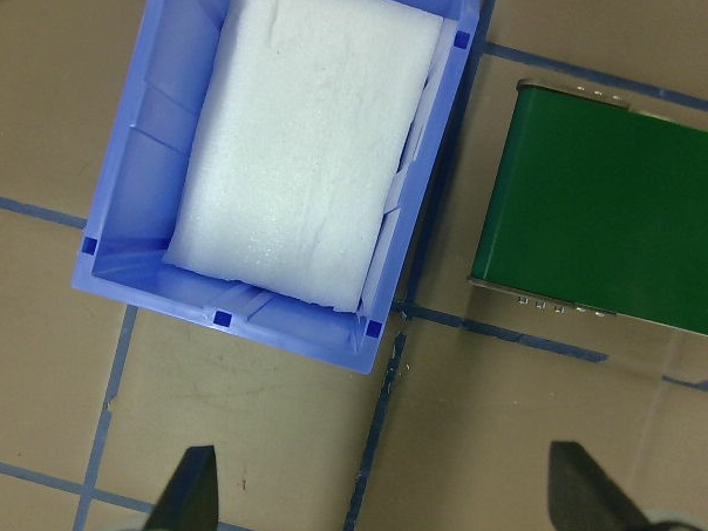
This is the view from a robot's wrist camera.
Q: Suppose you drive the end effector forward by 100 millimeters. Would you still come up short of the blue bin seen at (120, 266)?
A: yes
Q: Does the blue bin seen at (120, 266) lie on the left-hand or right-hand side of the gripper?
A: left
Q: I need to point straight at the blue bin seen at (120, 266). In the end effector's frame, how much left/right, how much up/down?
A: 164 millimeters to the left, then 31 millimeters up
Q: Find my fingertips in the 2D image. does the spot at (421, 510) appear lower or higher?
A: lower
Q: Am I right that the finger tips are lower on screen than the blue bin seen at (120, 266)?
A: yes
